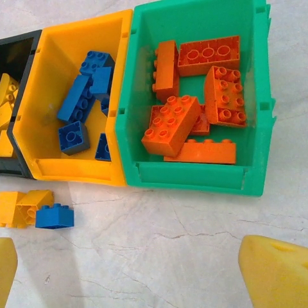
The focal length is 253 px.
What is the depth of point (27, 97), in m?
0.28
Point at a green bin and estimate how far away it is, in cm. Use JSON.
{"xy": [190, 176], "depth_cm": 22.2}
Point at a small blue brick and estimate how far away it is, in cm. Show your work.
Location: (56, 218)
Edges: (36, 216), (73, 216)
Apparent size = 73 − 36 = 37 px
Real size ≈ 4.1 cm
Distance from the camera = focal length × real size / apparent size = 253 × 4.1 / 37 = 28.0 cm
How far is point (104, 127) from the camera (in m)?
0.32
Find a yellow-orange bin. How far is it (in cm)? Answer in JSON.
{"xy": [58, 77], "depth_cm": 32.3}
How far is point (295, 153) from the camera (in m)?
0.23
